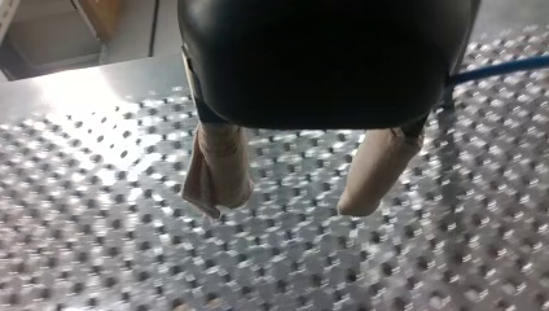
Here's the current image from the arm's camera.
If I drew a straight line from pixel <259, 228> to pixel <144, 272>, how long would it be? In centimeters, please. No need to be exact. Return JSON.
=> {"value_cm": 7}
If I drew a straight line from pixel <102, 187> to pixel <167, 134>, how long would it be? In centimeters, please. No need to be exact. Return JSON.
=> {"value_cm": 6}
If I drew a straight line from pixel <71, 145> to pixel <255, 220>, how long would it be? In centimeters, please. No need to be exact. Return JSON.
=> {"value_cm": 16}
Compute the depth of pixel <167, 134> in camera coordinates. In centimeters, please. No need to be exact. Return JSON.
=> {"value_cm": 30}
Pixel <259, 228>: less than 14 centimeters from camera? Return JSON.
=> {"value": false}
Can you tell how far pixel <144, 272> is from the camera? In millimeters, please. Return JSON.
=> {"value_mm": 235}
